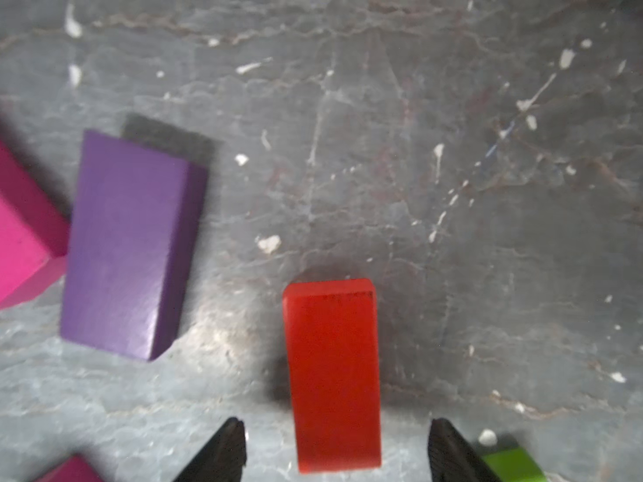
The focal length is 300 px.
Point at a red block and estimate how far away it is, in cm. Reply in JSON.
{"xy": [332, 309], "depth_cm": 8.8}
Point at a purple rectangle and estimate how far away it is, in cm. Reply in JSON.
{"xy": [139, 188], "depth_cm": 8.6}
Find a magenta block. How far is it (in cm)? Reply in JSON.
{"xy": [2, 230], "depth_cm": 8.7}
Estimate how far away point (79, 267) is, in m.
0.089
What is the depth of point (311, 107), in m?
0.097
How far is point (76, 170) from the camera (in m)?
0.097
